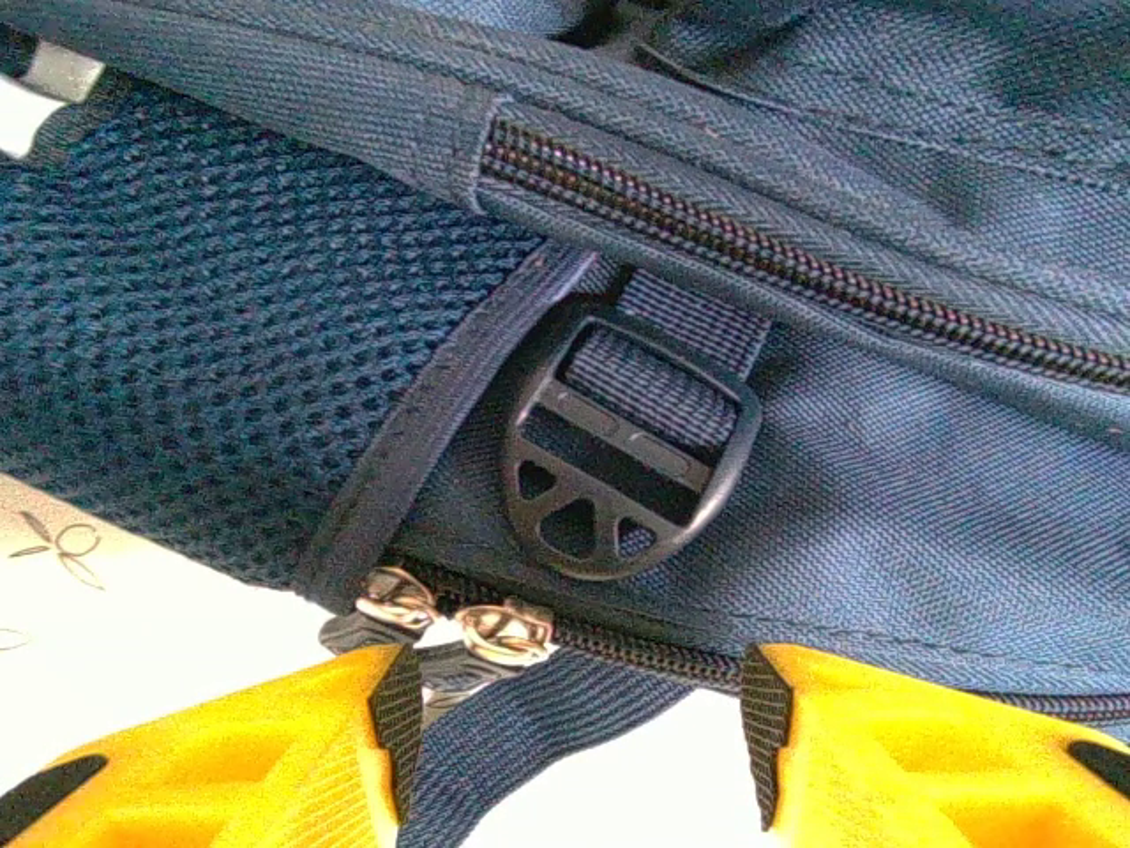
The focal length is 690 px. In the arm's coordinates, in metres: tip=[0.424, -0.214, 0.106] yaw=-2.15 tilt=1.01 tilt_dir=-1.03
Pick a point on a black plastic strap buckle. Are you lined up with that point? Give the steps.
Black plastic strap buckle: at (606, 499)
Where the gripper would land if lowered straight down: (501, 685)
Gap right in the image ≈ 0.007 m
Gap up in the image ≈ 0.027 m
Image right, in the arm's axes = (cos(yaw), sin(yaw)) = (cos(-2.15), sin(-2.15)) = (-0.547, -0.837)
Image up, in the arm's axes = (-sin(yaw), cos(yaw)) = (0.837, -0.547)
Move = gap right × image right + gap up × image up = 0.007 × (-0.547, -0.837) + 0.027 × (0.837, -0.547) = (0.019, -0.021) m
Target = tip + move = (0.424, -0.214) + (0.019, -0.021) = (0.443, -0.235) m
Length of the move = √(0.019² + (-0.021)²) = 0.028 m
Lined up (within 0.02 m)? 0.028 ≥ 0.02, so no
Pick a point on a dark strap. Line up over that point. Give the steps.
Dark strap: at (574, 702)
Where the gripper would land if lowered straight down: (501, 685)
Gap right in the image ≈ 0.023 m
Gap up in the image ≈ -0.002 m
Image right, in the arm's axes = (cos(yaw), sin(yaw)) = (cos(-2.15), sin(-2.15)) = (-0.547, -0.837)
Image up, in the arm's axes = (-sin(yaw), cos(yaw)) = (0.837, -0.547)
Move = gap right × image right + gap up × image up = 0.023 × (-0.547, -0.837) + (-0.002) × (0.837, -0.547) = (-0.014, -0.018) m
Target = tip + move = (0.424, -0.214) + (-0.014, -0.018) = (0.410, -0.232) m
Length of the move = √((-0.014)² + (-0.018)²) = 0.023 m
Lined up before the move (within 0.02 m)? 0.023 ≥ 0.02, so no
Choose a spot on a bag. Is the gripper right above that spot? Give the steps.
Bag: at (689, 327)
Where the gripper would land if lowered straight down: (501, 685)
Gap right in the image ≈ 0.017 m
Gap up in the image ≈ 0.056 m
Image right, in the arm's axes = (cos(yaw), sin(yaw)) = (cos(-2.15), sin(-2.15)) = (-0.547, -0.837)
Image up, in the arm's axes = (-sin(yaw), cos(yaw)) = (0.837, -0.547)
Move = gap right × image right + gap up × image up = 0.017 × (-0.547, -0.837) + 0.056 × (0.837, -0.547) = (0.038, -0.045) m
Target = tip + move = (0.424, -0.214) + (0.038, -0.045) = (0.462, -0.259) m
Length of the move = √(0.038² + (-0.045)²) = 0.059 m
Lined up (within 0.02 m)? 0.059 ≥ 0.02, so no
